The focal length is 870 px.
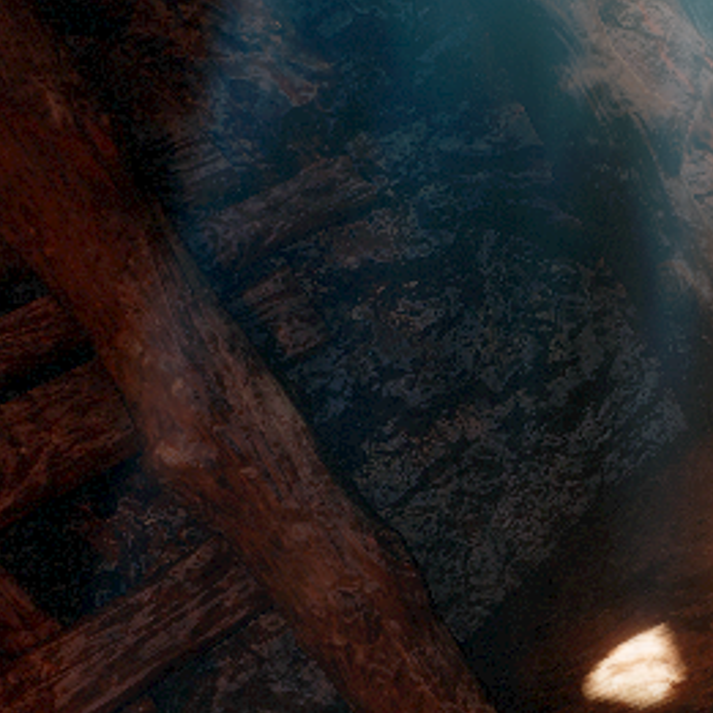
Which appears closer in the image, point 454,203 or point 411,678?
point 411,678

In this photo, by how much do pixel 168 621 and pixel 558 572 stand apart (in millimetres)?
1534

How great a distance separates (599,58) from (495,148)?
51 cm

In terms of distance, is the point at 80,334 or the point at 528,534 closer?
the point at 80,334

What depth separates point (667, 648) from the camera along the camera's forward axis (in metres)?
2.14

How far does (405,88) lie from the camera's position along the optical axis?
364 cm

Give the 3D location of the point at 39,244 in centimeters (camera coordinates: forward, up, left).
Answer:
(228, 22, 71)

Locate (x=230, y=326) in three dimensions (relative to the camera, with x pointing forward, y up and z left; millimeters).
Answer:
(2336, 51, 298)

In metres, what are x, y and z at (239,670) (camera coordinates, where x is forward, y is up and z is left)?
(2.97, -1.09, 0.41)

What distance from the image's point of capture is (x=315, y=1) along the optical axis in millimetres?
3561

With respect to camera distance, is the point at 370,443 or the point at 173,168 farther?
the point at 370,443

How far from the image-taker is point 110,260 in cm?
228

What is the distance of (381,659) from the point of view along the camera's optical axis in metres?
2.18

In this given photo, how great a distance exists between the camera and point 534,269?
3.62 metres

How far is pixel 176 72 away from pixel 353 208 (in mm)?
819

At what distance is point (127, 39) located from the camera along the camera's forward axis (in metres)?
3.20

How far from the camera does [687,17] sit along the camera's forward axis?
13.3 feet

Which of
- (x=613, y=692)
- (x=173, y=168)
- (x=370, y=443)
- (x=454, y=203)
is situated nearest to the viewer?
(x=613, y=692)

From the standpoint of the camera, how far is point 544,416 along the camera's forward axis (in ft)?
11.3

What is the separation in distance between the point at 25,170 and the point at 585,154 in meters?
1.93

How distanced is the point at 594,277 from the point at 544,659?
171 cm

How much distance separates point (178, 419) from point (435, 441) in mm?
1331

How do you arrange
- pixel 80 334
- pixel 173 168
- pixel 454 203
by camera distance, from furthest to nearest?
pixel 454 203, pixel 173 168, pixel 80 334
